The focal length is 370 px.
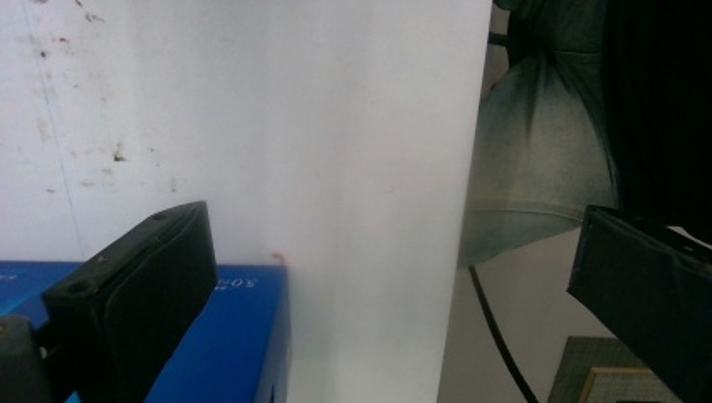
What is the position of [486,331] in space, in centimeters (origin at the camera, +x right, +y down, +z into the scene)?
(39.8, 39.8, 111.6)

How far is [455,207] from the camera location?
0.936ft

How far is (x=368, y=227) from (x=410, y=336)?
0.11 m

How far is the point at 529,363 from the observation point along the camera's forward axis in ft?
3.85

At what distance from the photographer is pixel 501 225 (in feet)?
1.32

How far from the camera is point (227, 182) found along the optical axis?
0.27m

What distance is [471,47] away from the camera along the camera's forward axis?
249 millimetres

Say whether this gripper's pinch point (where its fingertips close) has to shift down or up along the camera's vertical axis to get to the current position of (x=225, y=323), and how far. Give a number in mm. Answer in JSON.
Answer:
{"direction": "down", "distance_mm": 66}

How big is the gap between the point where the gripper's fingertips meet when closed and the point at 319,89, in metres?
0.17

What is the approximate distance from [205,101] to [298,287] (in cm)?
15.9

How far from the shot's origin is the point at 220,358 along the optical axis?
0.19 meters

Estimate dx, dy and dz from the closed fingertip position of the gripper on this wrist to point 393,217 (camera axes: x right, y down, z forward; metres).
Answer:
(0.019, 0.005, 0.172)

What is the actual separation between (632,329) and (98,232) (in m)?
0.32

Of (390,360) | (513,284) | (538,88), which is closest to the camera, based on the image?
(390,360)

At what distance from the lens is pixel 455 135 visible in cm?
26.7

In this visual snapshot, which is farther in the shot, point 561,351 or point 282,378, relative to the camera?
point 561,351

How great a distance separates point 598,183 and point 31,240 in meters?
0.51

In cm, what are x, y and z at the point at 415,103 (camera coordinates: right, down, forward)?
(4.2, -7.0, 25.9)

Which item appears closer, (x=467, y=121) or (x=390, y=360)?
(x=467, y=121)

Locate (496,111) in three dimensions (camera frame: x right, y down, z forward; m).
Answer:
(0.159, -0.103, 0.416)

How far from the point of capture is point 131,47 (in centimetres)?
23.7

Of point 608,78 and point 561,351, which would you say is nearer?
point 608,78

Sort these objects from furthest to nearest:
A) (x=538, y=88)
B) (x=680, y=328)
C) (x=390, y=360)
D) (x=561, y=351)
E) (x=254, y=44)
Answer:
(x=561, y=351) → (x=538, y=88) → (x=390, y=360) → (x=254, y=44) → (x=680, y=328)

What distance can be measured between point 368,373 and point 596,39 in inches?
15.28

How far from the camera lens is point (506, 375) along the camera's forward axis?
3.877 ft

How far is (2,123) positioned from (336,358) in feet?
1.00

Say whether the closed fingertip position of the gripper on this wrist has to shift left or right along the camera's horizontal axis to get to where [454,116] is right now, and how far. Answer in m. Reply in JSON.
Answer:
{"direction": "right", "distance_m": 0.061}
